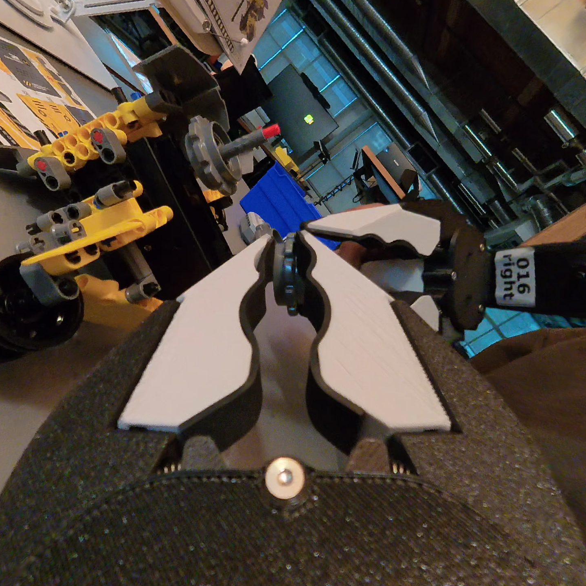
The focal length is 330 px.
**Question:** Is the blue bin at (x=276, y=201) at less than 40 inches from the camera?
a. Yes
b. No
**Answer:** a

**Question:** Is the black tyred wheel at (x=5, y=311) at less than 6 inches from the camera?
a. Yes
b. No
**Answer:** a

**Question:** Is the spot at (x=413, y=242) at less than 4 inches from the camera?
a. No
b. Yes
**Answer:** a

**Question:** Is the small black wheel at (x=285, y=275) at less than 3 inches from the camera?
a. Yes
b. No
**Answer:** b

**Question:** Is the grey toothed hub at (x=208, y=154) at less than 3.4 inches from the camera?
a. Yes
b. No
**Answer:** b

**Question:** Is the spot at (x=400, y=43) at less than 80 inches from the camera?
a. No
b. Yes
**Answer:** a

